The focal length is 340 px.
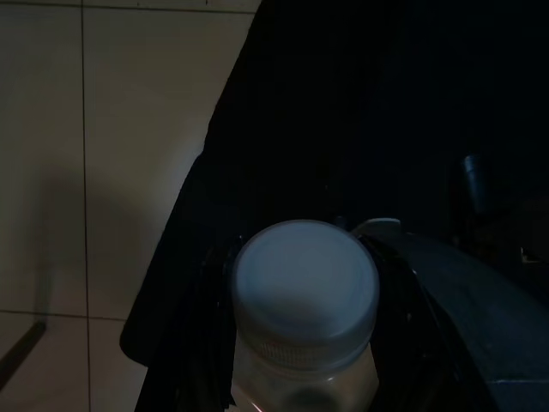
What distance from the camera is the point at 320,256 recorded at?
0.273 feet

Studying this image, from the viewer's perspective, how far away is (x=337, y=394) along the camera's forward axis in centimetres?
9.9

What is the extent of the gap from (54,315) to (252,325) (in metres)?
0.865

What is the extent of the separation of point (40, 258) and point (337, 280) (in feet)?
2.818

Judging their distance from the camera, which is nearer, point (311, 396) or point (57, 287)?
point (311, 396)

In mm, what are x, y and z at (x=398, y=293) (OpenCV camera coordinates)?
(28, 19, 79)

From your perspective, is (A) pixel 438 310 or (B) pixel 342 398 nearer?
(A) pixel 438 310

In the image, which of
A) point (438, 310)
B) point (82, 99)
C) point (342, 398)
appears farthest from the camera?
point (82, 99)

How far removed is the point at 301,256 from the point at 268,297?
0.043 feet

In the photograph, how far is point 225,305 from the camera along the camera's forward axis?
78 millimetres

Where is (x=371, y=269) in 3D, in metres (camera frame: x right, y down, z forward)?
(0.023, 0.014, 0.081)

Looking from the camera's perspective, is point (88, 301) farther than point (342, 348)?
Yes

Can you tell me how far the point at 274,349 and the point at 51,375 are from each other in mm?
936

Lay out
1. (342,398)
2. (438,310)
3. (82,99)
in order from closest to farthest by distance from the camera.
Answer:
(438,310) < (342,398) < (82,99)

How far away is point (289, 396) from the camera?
9.7 cm

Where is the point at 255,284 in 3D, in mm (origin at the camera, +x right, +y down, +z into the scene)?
(-4, 17, 79)

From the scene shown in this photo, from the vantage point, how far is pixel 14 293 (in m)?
0.760

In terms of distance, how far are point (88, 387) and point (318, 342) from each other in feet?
3.001

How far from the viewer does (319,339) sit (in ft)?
0.238

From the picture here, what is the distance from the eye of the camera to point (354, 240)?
0.087 metres

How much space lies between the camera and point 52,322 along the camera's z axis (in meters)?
0.765

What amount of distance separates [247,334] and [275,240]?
0.023 m

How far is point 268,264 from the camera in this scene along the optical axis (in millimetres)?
82
